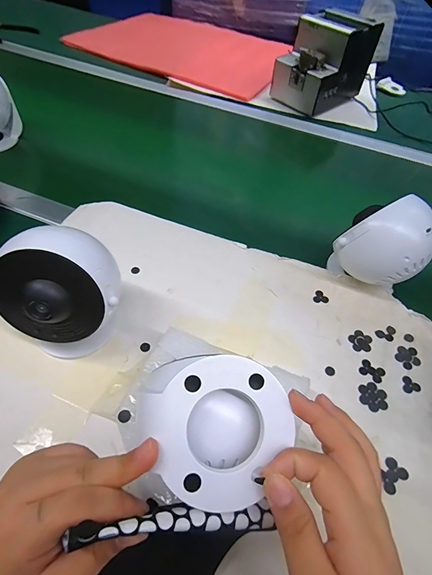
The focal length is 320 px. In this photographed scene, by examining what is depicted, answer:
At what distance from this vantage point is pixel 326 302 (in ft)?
1.310

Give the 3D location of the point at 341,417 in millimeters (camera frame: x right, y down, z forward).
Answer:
(80, 82, 204)

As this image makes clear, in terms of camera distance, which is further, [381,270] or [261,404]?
[381,270]

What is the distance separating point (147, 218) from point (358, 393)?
34.4 cm

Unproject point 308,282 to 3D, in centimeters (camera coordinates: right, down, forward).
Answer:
(11.8, -0.7, 41.3)

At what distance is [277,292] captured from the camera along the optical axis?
0.403 metres

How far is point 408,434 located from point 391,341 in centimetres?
10.2

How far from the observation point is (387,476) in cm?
29.0

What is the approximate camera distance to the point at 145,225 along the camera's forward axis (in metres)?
0.448

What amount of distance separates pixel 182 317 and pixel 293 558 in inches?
9.69

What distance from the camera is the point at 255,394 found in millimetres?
200

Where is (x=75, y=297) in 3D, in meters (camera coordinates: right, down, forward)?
(-0.125, 0.009, 0.288)

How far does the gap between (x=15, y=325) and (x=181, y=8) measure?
1.171m

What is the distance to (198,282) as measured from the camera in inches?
15.92

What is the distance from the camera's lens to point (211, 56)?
929mm

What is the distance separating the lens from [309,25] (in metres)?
0.659

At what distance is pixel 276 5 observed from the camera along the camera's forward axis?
3.006 ft

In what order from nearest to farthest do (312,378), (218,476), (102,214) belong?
(218,476), (312,378), (102,214)

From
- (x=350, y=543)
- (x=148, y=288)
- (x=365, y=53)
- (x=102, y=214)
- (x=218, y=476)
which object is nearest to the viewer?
(x=350, y=543)

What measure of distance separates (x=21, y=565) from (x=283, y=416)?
152 millimetres

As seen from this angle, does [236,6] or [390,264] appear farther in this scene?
[236,6]

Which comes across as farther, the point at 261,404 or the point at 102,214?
the point at 102,214

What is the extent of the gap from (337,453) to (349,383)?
0.170 meters
